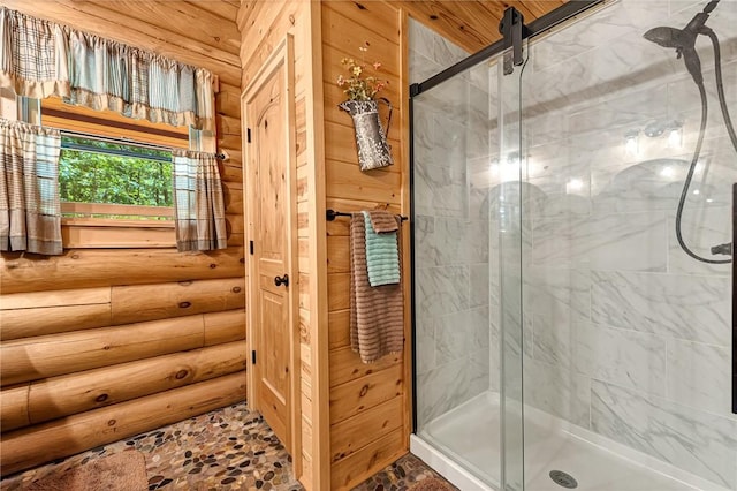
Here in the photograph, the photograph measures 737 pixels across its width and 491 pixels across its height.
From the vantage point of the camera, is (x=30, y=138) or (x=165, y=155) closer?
(x=30, y=138)

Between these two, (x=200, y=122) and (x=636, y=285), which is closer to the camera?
(x=636, y=285)

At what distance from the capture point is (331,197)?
4.66 feet

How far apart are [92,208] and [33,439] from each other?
1.21 m

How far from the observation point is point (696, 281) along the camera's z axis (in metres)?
1.42

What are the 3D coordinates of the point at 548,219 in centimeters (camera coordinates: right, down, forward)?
(109, -16, 189)

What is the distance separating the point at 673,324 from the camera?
4.85 feet

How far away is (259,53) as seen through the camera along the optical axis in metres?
1.94

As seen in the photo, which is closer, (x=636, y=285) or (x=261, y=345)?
(x=636, y=285)

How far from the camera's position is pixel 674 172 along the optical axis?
1.46m

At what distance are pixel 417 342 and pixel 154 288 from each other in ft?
5.30

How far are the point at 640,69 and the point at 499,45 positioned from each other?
74 centimetres

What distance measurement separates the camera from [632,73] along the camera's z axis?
1.56m

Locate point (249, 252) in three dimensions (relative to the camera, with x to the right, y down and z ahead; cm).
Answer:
(-82, 5, 216)

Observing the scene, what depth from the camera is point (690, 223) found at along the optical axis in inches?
55.9

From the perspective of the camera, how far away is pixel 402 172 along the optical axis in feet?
5.46

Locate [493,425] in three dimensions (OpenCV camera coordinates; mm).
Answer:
(740, 1067, 1855)

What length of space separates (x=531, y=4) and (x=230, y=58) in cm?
207

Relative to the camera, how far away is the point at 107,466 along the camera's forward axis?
1.61 metres

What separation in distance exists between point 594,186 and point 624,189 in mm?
133

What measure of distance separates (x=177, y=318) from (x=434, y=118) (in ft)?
6.62
